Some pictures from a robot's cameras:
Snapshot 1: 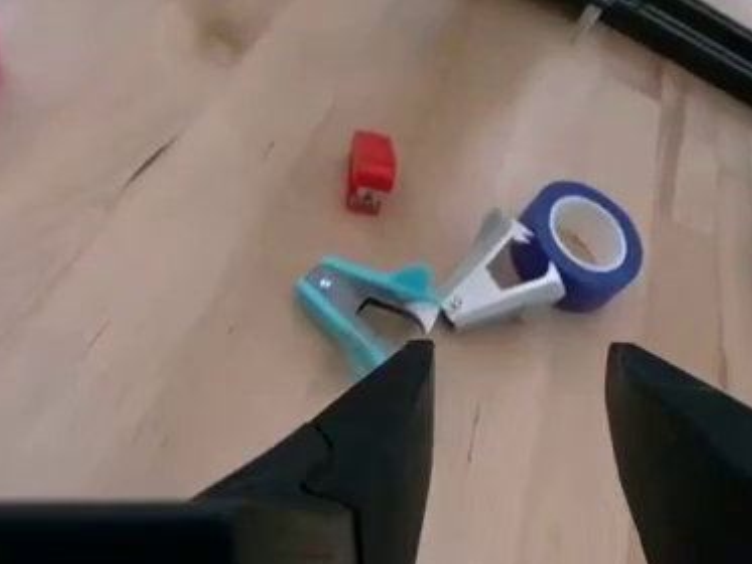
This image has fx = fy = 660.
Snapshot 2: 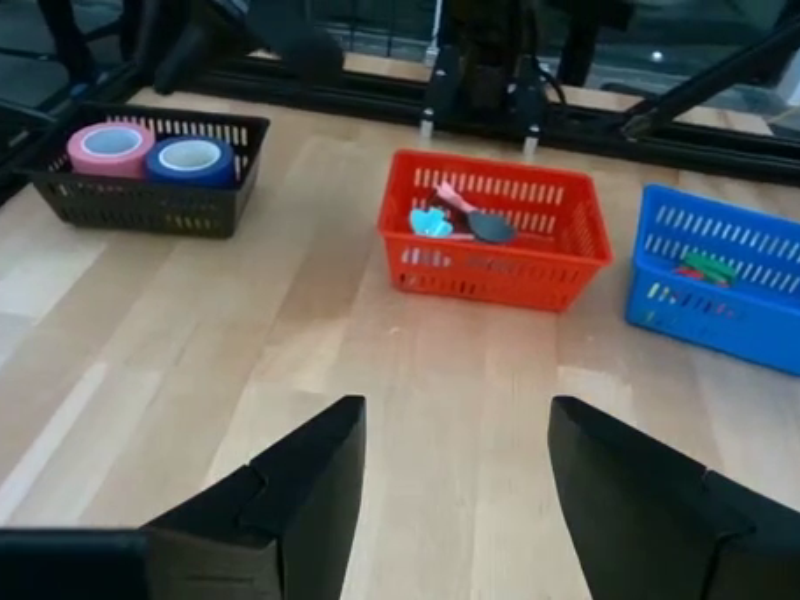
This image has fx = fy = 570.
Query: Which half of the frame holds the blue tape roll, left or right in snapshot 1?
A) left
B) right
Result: B)
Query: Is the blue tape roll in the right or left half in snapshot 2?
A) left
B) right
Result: A)
